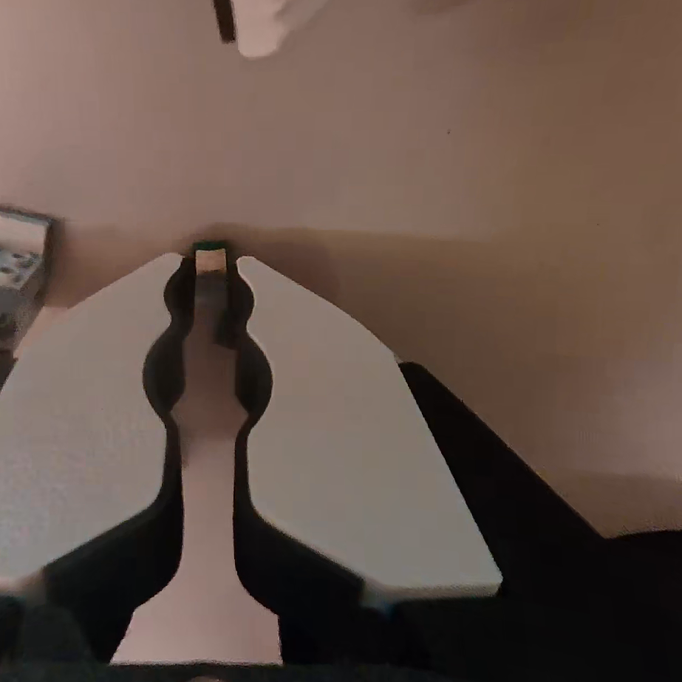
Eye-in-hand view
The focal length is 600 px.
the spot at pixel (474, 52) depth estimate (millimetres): 132
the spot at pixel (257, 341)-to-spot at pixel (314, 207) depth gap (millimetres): 42
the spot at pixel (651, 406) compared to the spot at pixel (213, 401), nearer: spot at pixel (213, 401)
